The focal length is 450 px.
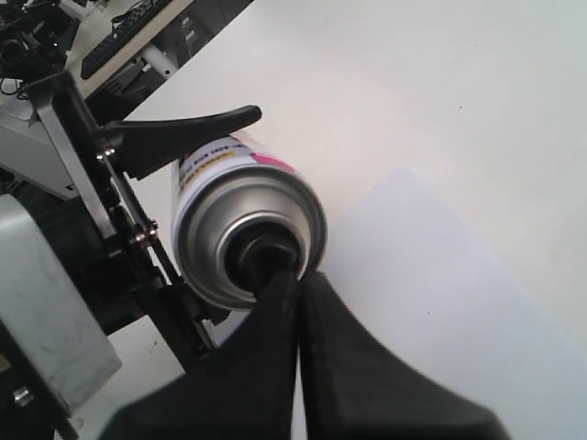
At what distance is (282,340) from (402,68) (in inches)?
15.75

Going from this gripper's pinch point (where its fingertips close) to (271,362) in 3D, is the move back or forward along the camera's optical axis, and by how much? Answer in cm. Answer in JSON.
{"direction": "back", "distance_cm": 4.7}

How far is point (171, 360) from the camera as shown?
0.402 metres

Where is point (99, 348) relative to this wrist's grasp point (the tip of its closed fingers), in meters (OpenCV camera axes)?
(-0.072, 0.020, 0.046)

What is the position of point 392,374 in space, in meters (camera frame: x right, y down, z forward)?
(0.015, 0.026, 0.069)

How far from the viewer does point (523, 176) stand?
297 millimetres

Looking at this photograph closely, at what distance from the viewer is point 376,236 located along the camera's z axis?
0.339 metres

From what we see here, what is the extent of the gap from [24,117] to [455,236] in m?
1.904

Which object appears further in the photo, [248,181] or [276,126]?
[276,126]

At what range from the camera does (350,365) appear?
7.2 centimetres

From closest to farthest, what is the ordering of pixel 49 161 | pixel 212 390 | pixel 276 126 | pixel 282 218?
pixel 212 390 < pixel 282 218 < pixel 276 126 < pixel 49 161

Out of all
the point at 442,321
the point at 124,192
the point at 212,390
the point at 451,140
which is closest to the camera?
the point at 212,390

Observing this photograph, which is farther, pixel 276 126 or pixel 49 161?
pixel 49 161

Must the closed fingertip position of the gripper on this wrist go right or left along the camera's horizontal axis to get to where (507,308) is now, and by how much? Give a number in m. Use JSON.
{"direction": "right", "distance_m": 0.119}

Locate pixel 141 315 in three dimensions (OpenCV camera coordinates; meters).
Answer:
(-0.077, 0.058, 0.231)

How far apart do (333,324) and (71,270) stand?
15.6 cm

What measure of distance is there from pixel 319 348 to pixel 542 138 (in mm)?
286

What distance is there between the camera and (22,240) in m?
0.150

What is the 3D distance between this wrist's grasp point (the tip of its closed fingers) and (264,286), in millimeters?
29

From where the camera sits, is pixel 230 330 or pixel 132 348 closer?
pixel 230 330

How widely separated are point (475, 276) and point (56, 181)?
203.4 centimetres

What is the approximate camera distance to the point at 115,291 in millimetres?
212

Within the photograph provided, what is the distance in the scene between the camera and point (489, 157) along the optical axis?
12.65 inches

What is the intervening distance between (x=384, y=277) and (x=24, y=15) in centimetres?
204.9

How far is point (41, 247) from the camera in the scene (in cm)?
15.3

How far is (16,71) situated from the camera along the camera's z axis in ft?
5.538

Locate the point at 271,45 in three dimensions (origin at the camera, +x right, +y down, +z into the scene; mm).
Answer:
(-31, -220, 640)
